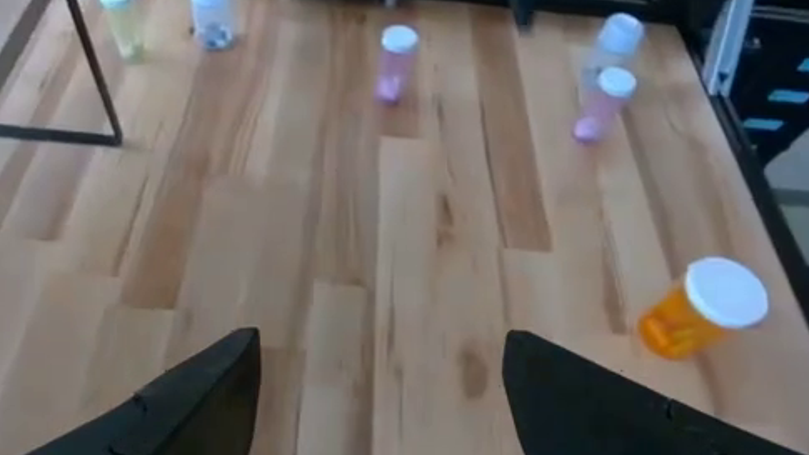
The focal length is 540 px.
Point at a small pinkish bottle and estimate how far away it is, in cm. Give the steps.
Pixel: (401, 35)
Opposite edges: (391, 103), (401, 25)
Apparent span = sqrt((401 - 391)^2 + (103 - 25)^2) = 79 px
Physical span: about 6.5 cm
Distance = focal length * physical span / apparent span = 540 * 6.5 / 79 = 44.4 cm
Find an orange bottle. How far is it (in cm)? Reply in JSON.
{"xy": [716, 302], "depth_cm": 31.5}
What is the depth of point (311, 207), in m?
0.406
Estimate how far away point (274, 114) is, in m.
0.451
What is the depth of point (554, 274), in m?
0.393
